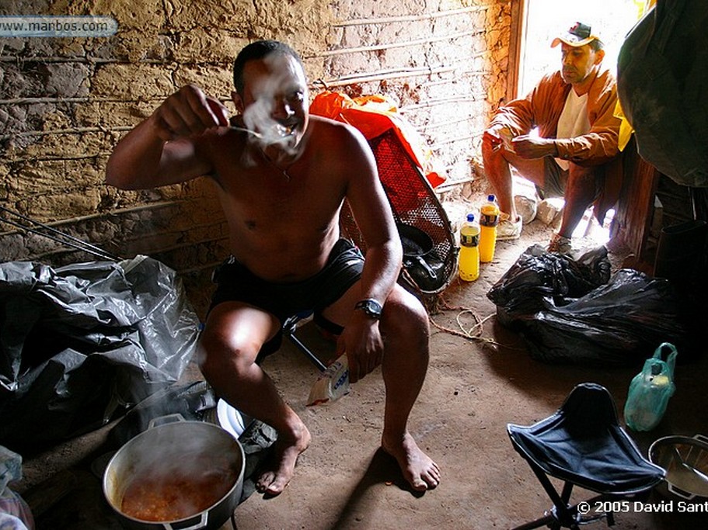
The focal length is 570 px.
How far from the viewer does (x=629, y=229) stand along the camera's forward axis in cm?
382

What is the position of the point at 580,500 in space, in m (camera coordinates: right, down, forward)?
(0.88, 0.91, 2.18)

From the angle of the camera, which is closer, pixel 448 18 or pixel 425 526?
pixel 425 526

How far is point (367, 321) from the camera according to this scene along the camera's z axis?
80.2 inches

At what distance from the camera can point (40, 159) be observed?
3008 millimetres

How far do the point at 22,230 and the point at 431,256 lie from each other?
2264 mm

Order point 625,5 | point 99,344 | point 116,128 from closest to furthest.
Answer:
point 99,344
point 116,128
point 625,5

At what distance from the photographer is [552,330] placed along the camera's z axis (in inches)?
116

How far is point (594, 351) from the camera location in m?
2.87

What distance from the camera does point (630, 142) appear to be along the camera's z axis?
3.73 m

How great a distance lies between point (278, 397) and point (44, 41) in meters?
2.15

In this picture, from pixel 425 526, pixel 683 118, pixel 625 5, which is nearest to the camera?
pixel 683 118

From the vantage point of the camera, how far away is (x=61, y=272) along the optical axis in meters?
2.71

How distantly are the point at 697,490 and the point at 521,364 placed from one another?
39.9 inches

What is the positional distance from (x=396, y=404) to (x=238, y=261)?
35.6 inches

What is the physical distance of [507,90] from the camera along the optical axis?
486 centimetres

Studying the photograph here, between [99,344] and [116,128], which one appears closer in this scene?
[99,344]

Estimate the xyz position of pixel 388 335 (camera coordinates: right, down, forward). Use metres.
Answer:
(0.13, 0.28, 2.21)

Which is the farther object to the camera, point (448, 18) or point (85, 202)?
point (448, 18)

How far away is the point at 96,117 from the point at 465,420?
8.17 feet

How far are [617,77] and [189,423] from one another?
5.88 ft

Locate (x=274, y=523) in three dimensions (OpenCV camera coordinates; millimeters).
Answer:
(-302, 986, 2163)

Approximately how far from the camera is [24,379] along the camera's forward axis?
2405 mm
